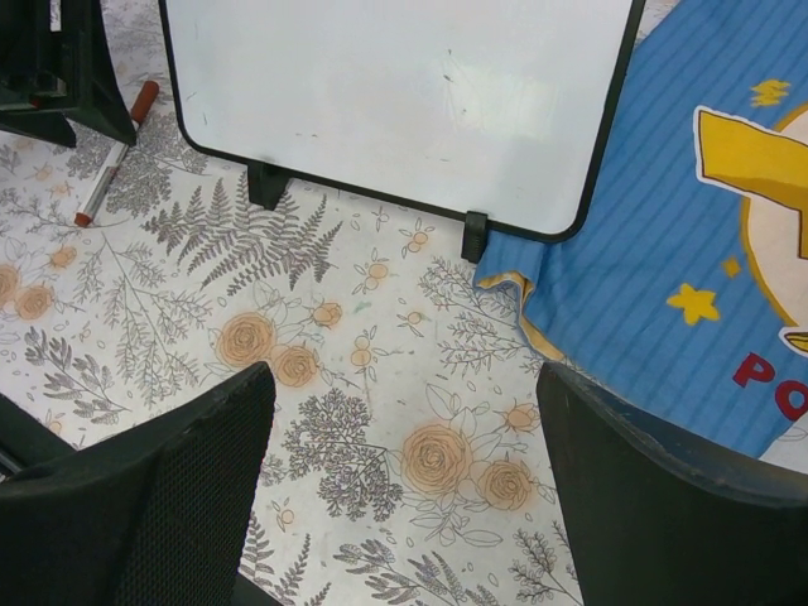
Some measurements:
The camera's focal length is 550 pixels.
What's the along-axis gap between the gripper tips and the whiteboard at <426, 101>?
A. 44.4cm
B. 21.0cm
B
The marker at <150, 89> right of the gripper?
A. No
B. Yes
A
